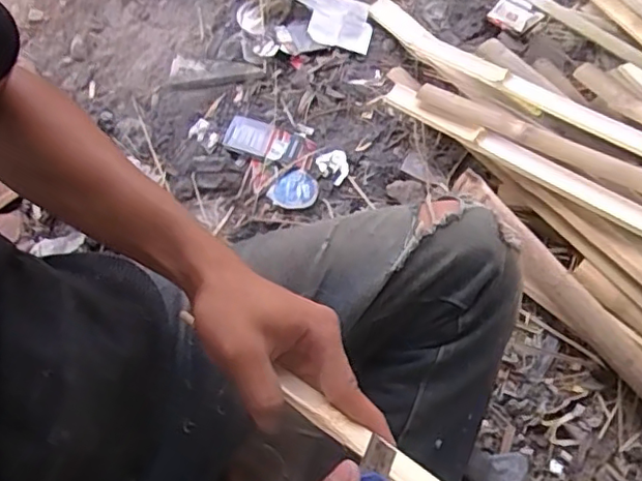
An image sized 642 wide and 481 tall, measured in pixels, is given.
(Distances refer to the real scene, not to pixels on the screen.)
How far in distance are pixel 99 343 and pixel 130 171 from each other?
128 millimetres

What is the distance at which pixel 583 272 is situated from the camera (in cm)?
76.7

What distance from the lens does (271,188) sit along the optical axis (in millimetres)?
899

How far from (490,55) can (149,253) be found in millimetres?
672

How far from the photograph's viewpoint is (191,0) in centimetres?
106.0

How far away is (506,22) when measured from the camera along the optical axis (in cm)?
100.7

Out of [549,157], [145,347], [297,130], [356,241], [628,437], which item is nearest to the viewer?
[145,347]

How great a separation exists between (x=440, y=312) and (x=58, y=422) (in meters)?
0.325

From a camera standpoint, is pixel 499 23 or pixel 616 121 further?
pixel 499 23

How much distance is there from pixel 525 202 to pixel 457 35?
0.346 metres

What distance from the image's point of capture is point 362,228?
57.5 centimetres

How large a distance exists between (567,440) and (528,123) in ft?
1.319

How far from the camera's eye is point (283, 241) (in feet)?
1.909

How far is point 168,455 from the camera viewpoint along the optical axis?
19.73 inches

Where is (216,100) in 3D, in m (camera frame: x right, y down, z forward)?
(-0.165, -0.221, 0.973)

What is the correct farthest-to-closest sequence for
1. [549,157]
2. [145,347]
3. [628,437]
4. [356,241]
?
[549,157], [628,437], [356,241], [145,347]

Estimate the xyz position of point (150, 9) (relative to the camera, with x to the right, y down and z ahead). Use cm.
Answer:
(-29.1, -39.4, 105.1)

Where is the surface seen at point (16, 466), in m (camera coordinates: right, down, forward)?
(-0.205, 0.152, 0.414)

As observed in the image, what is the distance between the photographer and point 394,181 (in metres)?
0.890

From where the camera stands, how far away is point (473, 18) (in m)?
1.010

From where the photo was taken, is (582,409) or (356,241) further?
(582,409)

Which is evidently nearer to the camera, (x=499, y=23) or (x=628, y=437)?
(x=628, y=437)

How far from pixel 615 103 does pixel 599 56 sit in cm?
14.3
